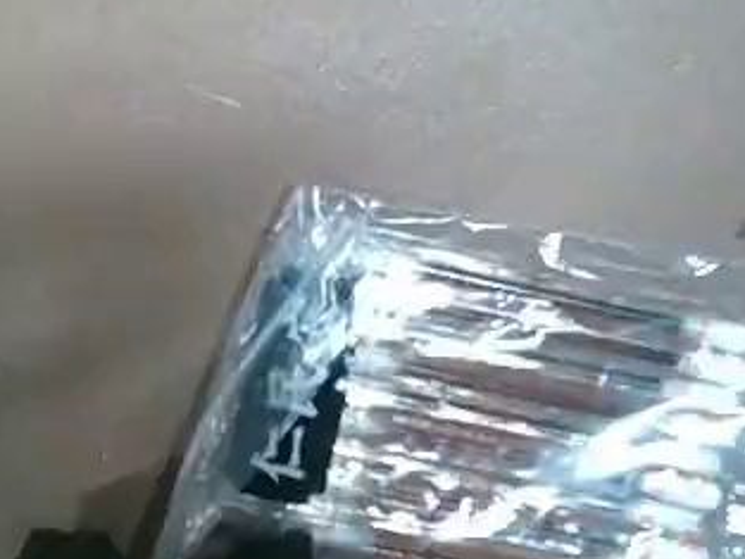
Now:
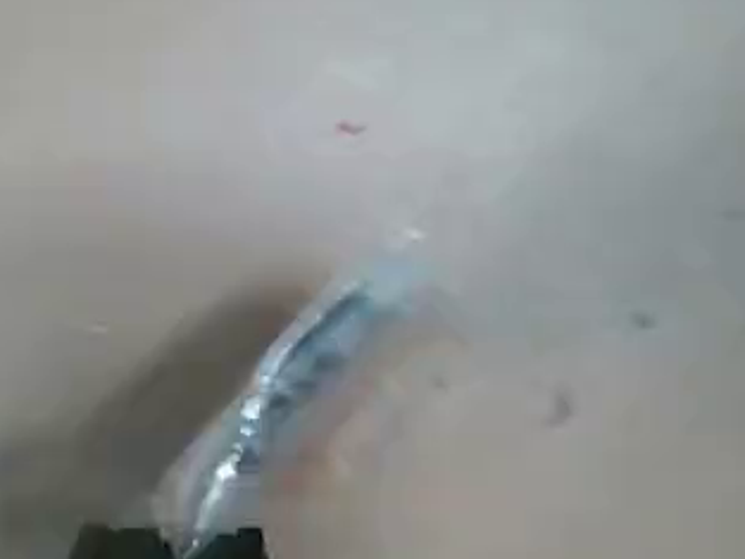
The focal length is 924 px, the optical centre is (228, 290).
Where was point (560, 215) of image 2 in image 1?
out of view
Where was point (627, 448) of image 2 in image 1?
out of view
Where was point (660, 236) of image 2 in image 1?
out of view
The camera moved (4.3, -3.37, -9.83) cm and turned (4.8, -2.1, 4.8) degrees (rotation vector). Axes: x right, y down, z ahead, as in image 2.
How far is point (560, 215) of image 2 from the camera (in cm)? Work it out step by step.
In image 1: out of view, so can't triangulate
Depth by eye ≈ 26.3 cm
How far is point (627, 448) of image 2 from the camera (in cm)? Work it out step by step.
In image 1: out of view, so can't triangulate
Depth by eye ≈ 26.8 cm
